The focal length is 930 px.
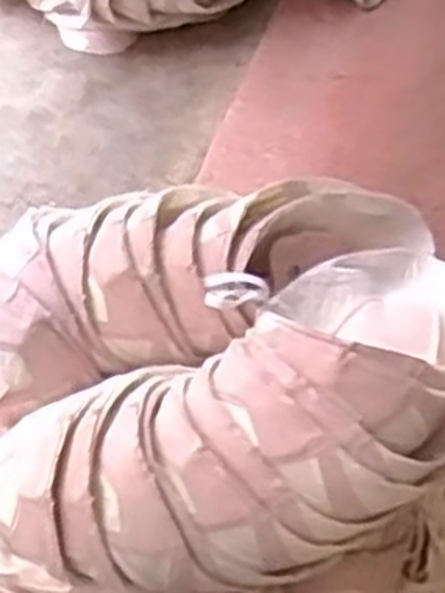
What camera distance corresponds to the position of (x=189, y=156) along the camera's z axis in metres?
1.26

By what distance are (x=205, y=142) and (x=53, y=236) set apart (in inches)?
19.56

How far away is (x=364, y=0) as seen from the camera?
1.43m

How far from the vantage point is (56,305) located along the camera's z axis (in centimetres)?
76.7

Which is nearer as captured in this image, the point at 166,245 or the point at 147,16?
the point at 166,245

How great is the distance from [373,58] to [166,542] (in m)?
0.91

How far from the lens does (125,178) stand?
123.7 cm

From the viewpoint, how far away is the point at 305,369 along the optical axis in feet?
2.35

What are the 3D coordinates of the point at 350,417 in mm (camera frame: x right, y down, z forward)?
(92, 85, 702)

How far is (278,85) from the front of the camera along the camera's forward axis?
1.33m

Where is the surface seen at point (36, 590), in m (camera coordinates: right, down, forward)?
(-0.152, 0.236, 0.791)

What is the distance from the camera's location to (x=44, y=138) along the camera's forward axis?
1.27 metres

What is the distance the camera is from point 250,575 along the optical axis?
0.73 m

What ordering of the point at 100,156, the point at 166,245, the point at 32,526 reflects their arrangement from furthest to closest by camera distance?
the point at 100,156, the point at 166,245, the point at 32,526

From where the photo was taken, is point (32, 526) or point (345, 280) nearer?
point (32, 526)

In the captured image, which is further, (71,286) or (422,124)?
(422,124)

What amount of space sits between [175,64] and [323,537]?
840mm

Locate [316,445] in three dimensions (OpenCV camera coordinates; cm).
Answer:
(6.6, 10.5, 69.7)

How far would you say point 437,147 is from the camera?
4.162ft

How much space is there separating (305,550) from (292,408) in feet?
0.35

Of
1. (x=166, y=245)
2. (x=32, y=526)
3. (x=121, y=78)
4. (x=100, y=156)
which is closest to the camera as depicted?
(x=32, y=526)

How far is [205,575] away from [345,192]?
377 millimetres

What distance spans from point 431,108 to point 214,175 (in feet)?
1.15
